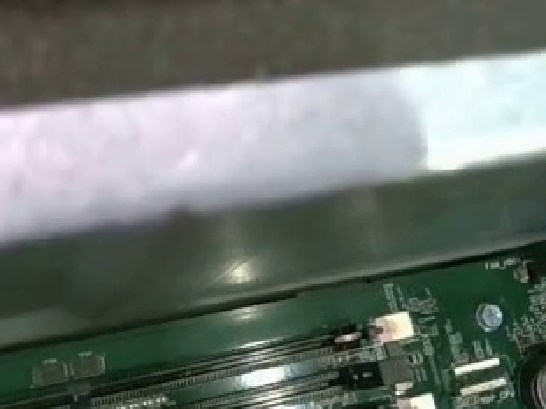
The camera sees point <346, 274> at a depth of 18.9 centimeters.
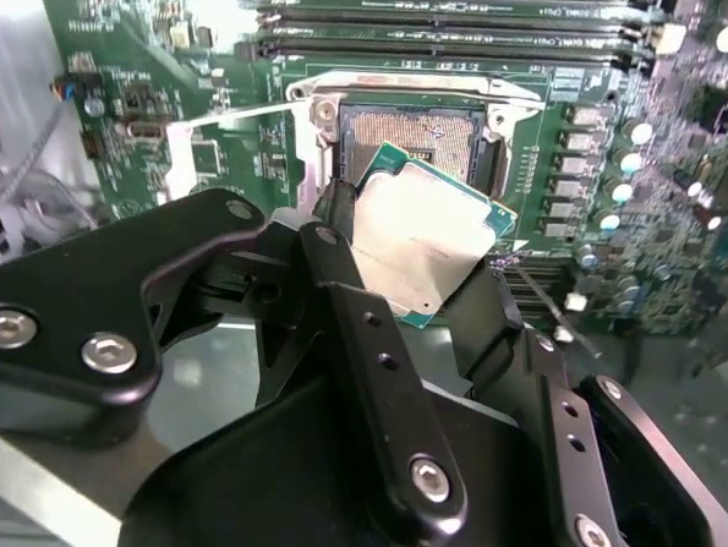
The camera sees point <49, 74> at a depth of 21.3 centimeters.
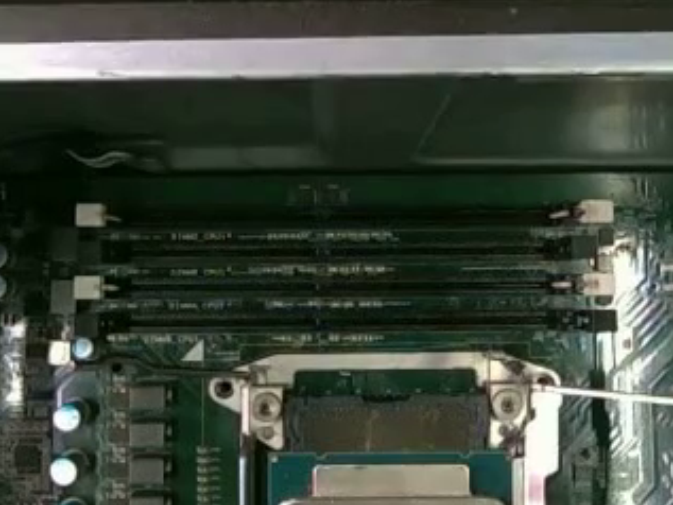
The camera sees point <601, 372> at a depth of 25.0 centimeters.
